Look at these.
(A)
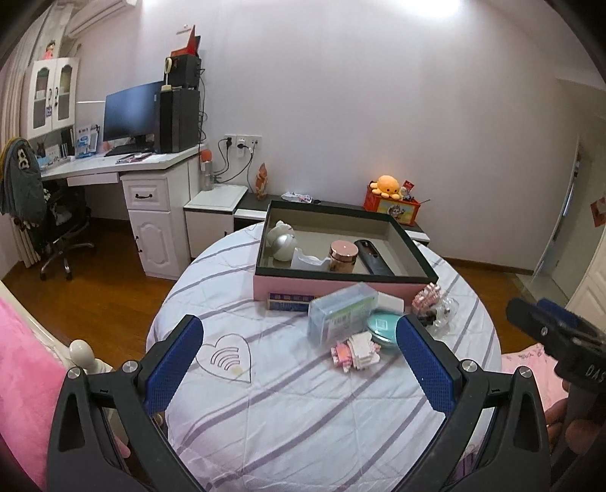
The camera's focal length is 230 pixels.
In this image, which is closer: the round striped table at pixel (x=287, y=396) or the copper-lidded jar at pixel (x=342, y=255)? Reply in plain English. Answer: The round striped table, I think.
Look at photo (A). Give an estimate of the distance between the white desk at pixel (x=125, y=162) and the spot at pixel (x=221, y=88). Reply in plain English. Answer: 739 mm
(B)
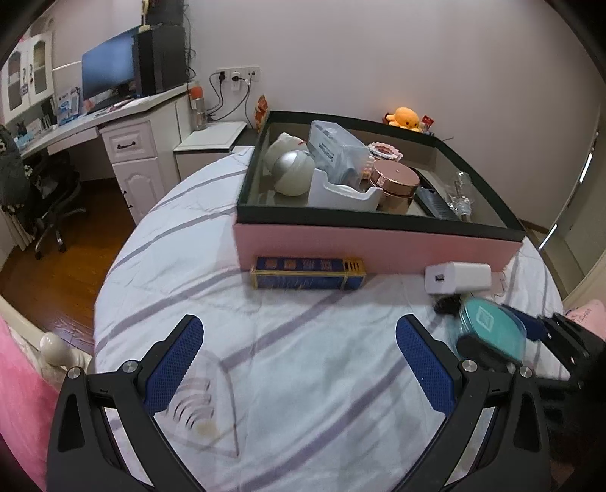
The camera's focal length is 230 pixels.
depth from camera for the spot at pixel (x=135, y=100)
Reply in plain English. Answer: Estimated at 735 mm.
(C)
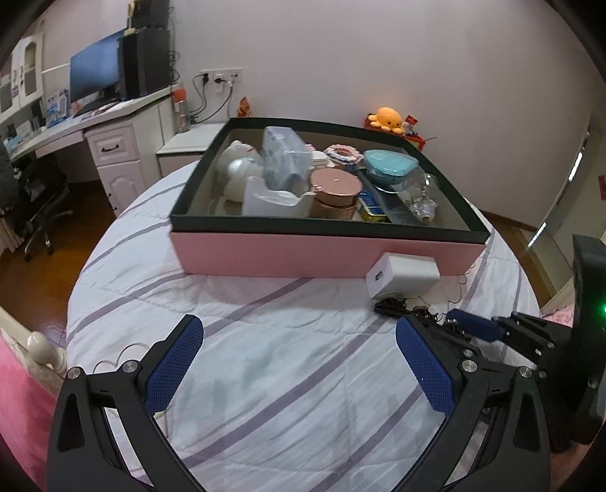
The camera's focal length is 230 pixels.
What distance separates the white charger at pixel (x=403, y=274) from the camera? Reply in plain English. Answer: Close to 155 mm.
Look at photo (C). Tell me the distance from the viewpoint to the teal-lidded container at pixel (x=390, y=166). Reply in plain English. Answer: The depth is 244 mm.
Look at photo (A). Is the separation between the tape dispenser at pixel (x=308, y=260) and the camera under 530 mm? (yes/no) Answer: yes
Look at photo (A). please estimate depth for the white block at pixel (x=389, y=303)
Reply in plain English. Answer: 298 mm or so.
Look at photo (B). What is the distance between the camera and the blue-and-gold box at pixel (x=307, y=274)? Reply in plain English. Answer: Maybe 156 mm.
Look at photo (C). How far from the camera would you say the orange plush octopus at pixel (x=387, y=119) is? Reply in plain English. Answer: Somewhere near 1025 mm.
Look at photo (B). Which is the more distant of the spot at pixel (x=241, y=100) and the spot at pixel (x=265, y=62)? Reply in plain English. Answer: The spot at pixel (x=241, y=100) is more distant.
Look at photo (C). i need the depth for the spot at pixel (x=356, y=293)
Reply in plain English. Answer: Around 184 mm.
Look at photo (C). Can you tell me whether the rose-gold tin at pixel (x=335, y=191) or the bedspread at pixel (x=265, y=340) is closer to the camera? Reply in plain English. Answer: Pretty sure it's the bedspread.
